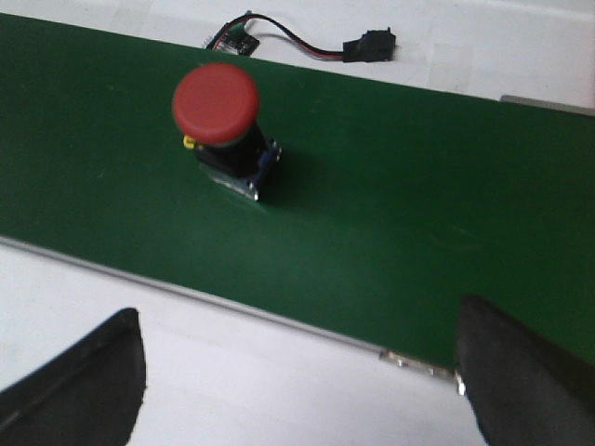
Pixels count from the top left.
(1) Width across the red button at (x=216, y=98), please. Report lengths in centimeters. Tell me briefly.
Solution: roughly 3.5 cm
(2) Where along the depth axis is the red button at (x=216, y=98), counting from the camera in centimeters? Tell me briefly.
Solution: Looks like 18.7 cm.
